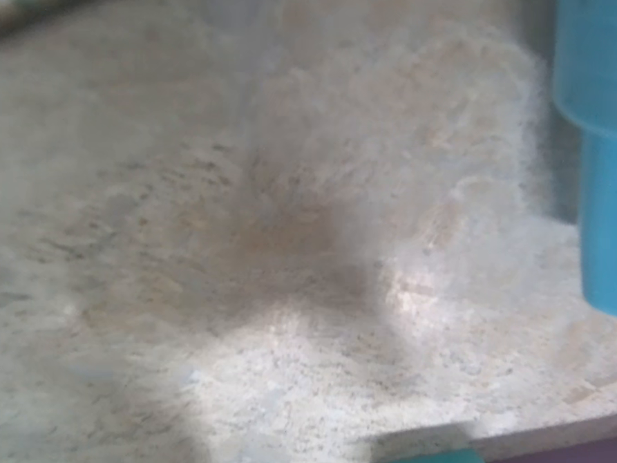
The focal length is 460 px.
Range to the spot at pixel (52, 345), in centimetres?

7.8 cm

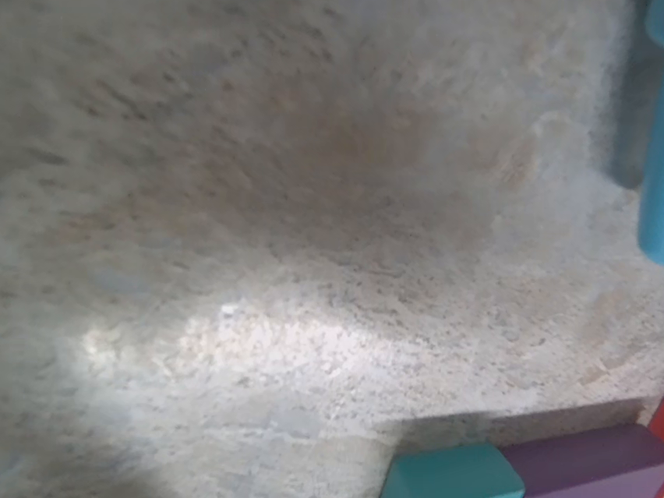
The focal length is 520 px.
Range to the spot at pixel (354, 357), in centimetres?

9.6 cm

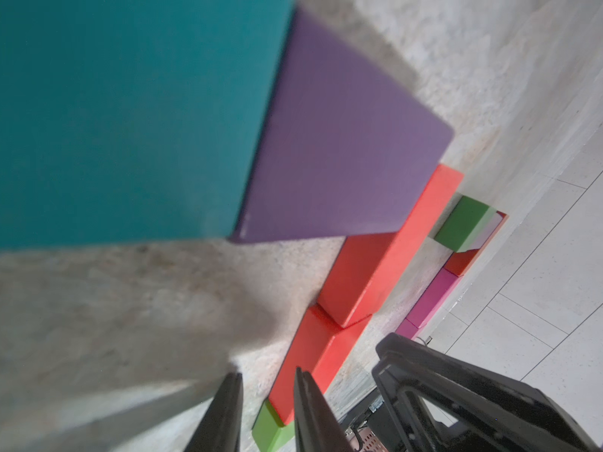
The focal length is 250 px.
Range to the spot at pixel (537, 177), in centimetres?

35.9 cm

